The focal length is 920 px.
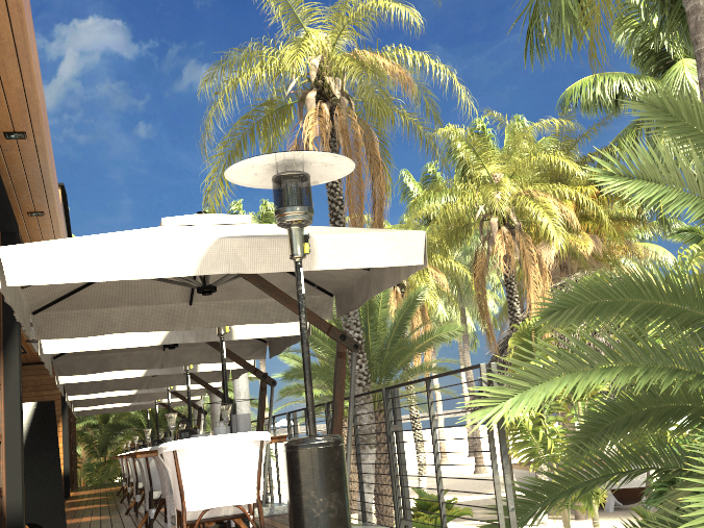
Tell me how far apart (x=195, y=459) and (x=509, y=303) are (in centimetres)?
1781

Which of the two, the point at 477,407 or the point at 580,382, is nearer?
the point at 580,382

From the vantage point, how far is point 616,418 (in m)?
6.31

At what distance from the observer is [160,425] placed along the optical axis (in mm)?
35296

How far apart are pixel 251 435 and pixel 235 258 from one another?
3.24 feet

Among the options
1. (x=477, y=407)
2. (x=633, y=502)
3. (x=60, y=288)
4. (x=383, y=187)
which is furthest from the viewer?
(x=477, y=407)

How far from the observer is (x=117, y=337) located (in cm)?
833

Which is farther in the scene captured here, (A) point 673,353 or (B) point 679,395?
(B) point 679,395

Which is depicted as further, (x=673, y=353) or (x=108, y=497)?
(x=108, y=497)

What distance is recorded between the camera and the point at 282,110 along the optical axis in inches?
861

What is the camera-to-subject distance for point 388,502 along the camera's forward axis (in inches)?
832

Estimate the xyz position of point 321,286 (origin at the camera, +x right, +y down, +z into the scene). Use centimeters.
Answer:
(-25, 19, 769)

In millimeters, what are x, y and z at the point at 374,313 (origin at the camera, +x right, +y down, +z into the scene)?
(528, 1151, 21385)

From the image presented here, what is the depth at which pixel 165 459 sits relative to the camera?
17.3 ft

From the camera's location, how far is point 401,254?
18.2ft

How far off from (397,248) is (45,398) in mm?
17362

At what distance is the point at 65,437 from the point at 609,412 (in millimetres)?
17034

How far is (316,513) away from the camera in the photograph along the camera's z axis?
4534 mm

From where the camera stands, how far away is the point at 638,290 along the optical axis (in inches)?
224

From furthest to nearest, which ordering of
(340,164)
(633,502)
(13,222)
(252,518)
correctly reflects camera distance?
(633,502) → (13,222) → (252,518) → (340,164)

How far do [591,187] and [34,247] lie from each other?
83.5ft

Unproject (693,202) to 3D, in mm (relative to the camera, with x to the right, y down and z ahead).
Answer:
(1593, -286, 4207)

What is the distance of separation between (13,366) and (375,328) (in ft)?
44.1
